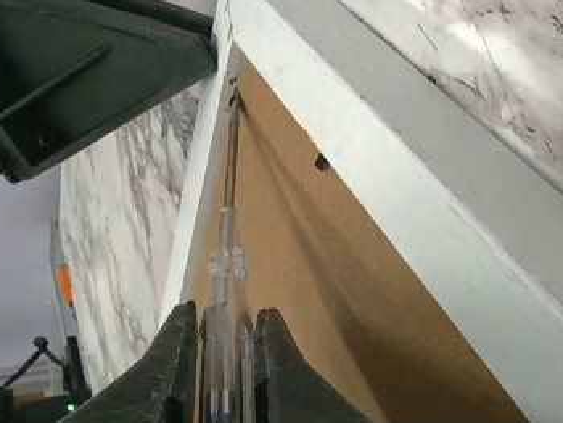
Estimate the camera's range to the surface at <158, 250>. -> approximately 37.4 cm
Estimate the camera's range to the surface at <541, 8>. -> approximately 12.1 cm
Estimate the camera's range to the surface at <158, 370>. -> approximately 9.9 cm
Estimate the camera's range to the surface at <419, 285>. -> approximately 12.7 cm
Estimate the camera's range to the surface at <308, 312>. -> approximately 17.2 cm
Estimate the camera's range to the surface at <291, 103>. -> approximately 15.9 cm
